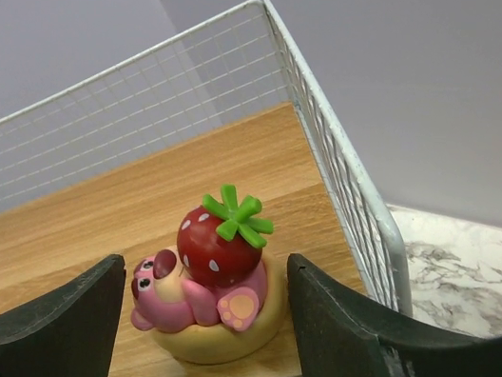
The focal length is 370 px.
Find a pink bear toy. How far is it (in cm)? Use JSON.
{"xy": [170, 302], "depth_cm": 13.7}
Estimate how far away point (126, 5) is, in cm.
59.1
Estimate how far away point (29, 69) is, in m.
0.51
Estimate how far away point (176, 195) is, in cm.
23.5
